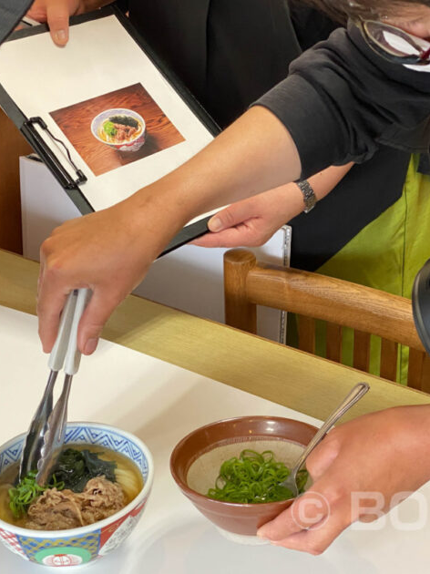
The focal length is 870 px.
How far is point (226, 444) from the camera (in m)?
0.816
